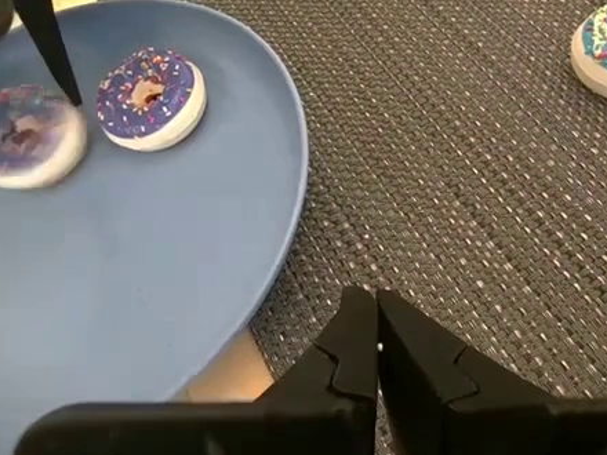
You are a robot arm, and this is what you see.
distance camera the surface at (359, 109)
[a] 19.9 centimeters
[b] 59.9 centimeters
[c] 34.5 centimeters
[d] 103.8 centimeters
a
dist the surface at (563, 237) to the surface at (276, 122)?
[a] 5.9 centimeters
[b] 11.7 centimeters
b
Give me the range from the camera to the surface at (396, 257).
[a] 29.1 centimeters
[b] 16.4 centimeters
b
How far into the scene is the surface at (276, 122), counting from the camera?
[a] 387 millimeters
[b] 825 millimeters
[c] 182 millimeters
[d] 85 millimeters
c
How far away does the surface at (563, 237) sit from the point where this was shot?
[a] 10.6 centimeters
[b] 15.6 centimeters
b
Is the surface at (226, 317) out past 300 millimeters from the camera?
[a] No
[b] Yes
a
